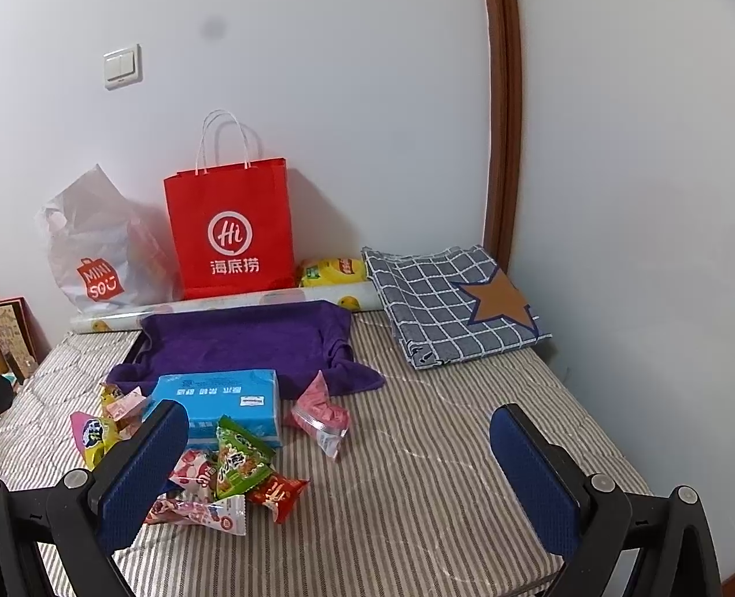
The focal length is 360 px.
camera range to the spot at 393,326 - 56.6 centimetres.
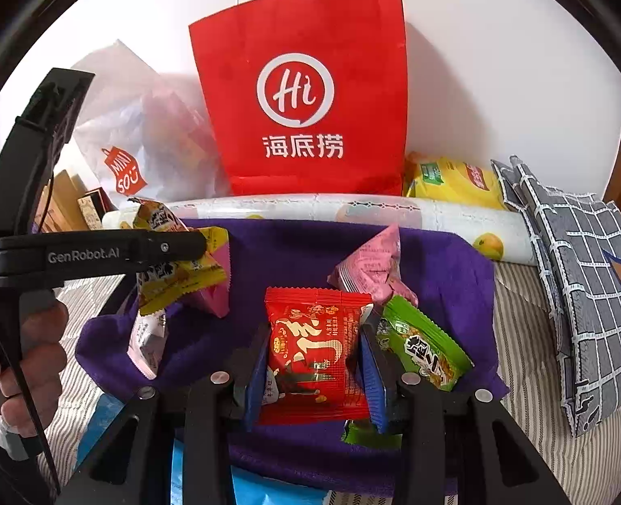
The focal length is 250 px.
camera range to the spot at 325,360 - 9.7 centimetres.
